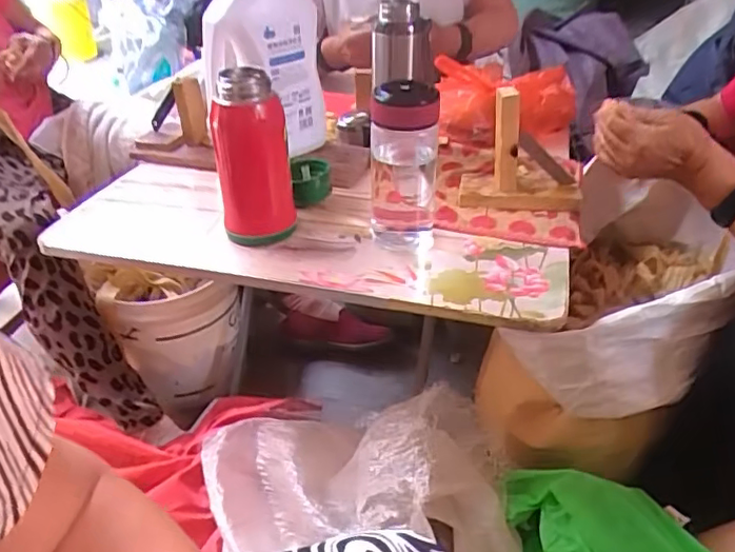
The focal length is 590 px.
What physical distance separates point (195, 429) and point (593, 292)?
686 mm

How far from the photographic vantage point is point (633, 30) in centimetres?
185.6

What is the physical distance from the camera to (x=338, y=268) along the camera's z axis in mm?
651

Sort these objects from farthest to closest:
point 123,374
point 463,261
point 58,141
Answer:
point 58,141, point 123,374, point 463,261

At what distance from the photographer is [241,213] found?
0.689m

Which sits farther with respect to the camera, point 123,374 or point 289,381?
point 289,381

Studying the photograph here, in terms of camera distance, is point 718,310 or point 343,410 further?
point 343,410

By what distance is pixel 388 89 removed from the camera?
0.566m

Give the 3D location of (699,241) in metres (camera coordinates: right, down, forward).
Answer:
(0.473, -0.049, 0.847)

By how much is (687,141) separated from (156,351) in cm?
90.6

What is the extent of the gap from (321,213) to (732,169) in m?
0.451

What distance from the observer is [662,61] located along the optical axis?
1.686 meters

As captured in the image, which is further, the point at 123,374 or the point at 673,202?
the point at 123,374

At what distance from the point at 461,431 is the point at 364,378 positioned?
0.482 meters

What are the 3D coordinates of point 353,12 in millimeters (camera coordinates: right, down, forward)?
(-34, -632, 1424)

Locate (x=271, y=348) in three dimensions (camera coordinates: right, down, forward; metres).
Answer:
(-0.224, 0.167, 1.381)

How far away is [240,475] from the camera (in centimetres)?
75.7

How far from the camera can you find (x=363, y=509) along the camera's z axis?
2.126 feet

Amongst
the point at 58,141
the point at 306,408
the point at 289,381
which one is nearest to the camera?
the point at 306,408

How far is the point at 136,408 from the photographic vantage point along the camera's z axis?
3.162 feet

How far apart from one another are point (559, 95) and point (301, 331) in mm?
770

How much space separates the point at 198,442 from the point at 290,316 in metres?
0.464

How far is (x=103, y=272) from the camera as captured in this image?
3.753 feet
